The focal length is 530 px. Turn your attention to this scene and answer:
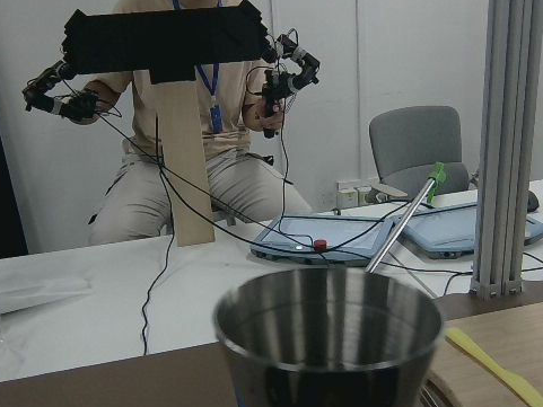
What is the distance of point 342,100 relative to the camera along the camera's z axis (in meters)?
2.665

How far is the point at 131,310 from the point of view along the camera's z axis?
101.3cm

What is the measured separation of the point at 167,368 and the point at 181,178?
646 millimetres

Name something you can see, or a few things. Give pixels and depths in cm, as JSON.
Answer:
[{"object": "person", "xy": [234, 107], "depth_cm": 166.9}]

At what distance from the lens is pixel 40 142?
2379mm

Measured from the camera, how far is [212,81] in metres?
1.616

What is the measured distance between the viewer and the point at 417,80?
8.957 ft

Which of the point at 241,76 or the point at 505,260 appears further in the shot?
the point at 241,76

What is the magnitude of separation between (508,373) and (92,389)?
479 millimetres

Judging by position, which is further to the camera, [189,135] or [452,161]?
[452,161]

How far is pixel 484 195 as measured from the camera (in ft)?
2.308

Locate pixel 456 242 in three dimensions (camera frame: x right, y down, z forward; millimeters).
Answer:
(397, 85, 1119)

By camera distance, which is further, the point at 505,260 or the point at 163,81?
the point at 163,81

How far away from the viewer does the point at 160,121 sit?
3.929 ft

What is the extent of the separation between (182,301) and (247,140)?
0.803 m

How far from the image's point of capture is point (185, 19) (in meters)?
1.136

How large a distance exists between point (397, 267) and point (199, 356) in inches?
21.81

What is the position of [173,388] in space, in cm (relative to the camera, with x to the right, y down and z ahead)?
(-11.6, 21.9, 62.0)
